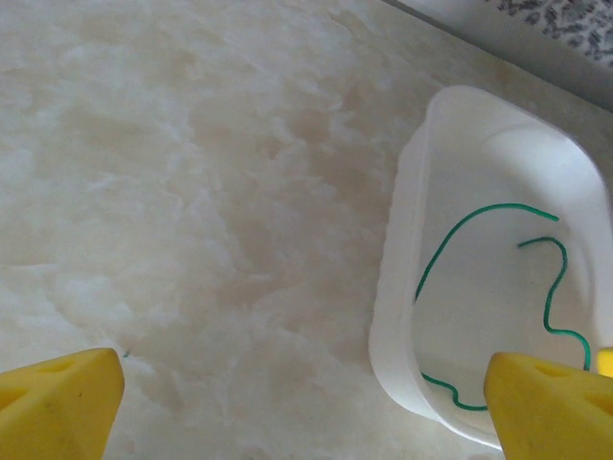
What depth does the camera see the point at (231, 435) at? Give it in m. It's roughly 0.210 meters from the lens.
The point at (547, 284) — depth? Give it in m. It's 0.310 meters away.
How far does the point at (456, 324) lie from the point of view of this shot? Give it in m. I'd say 0.280 meters.
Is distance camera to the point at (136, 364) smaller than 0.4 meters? yes
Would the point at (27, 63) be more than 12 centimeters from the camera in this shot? yes
